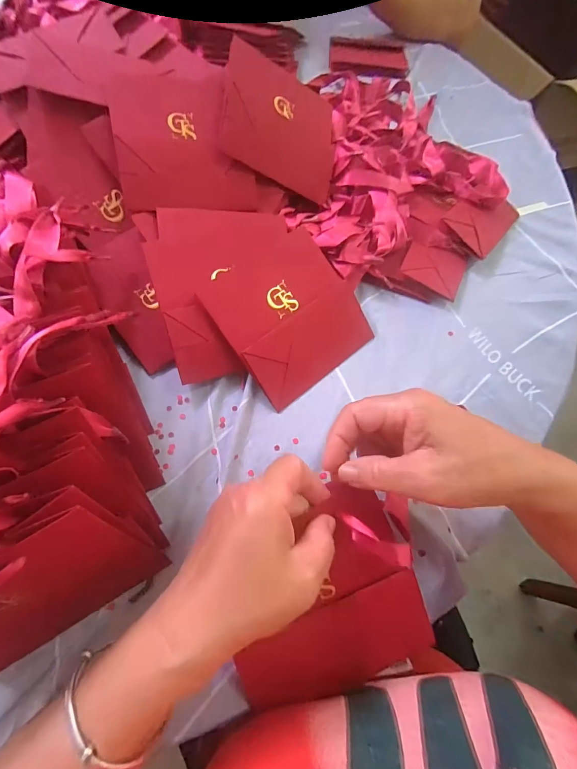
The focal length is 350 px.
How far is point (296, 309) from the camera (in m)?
0.345
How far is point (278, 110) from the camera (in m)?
0.391
